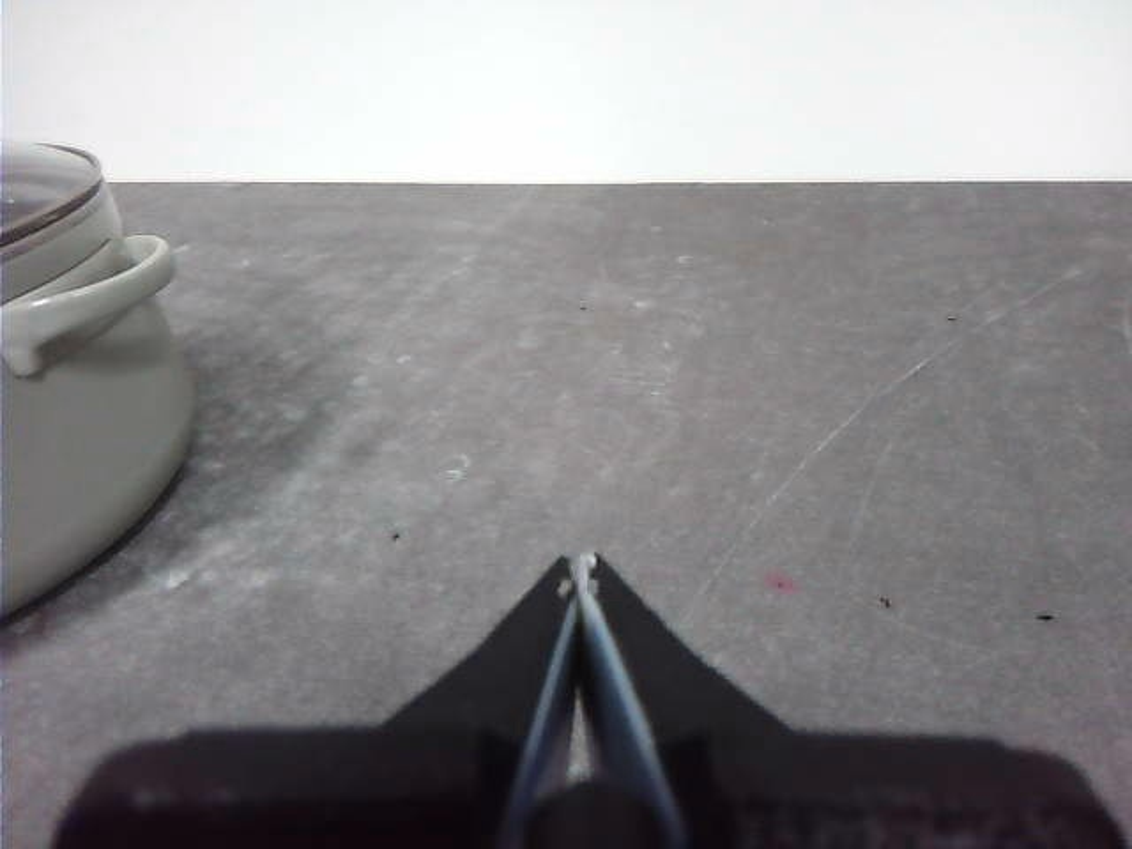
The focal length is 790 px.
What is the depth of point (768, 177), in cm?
73.4
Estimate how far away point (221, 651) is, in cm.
28.9
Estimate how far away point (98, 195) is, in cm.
31.9
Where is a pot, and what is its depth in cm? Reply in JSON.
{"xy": [73, 405], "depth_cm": 28.8}
